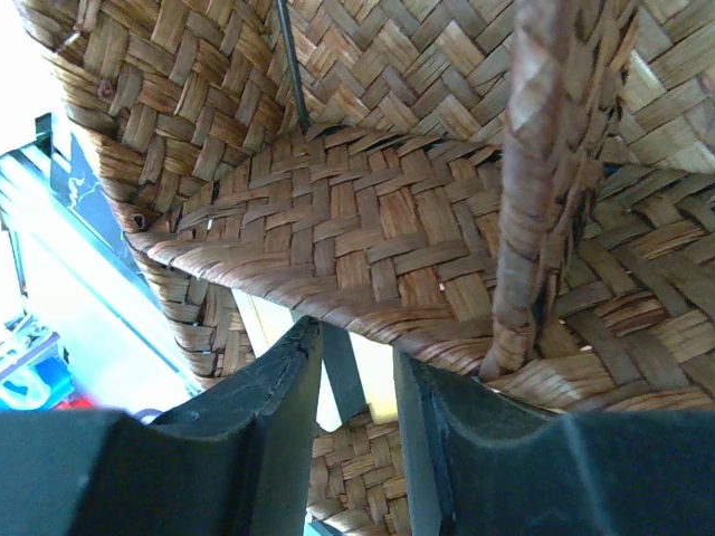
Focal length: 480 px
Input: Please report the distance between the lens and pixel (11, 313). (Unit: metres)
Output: 0.552 m.
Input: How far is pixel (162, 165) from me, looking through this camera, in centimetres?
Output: 12.0 cm.
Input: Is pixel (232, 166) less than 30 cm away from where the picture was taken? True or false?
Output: True.
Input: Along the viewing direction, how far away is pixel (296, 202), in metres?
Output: 0.125 m.
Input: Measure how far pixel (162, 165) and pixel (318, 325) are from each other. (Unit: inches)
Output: 2.3 in.
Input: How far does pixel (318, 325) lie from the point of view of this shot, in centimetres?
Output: 14.0 cm.
